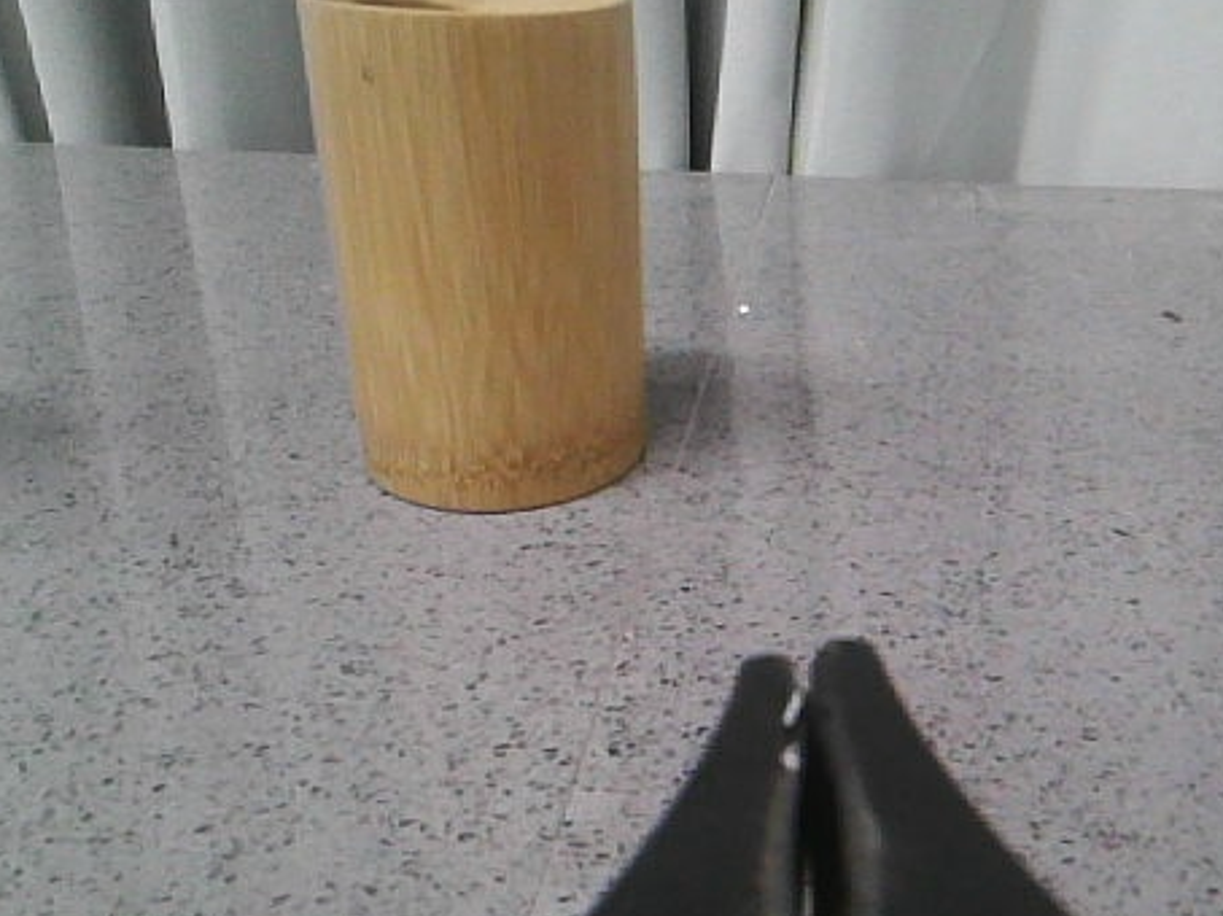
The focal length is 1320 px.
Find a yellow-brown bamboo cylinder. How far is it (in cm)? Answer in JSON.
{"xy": [470, 92], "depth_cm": 30.1}
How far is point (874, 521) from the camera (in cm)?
35.3
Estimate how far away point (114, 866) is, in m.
0.233
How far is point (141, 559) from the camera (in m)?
0.325
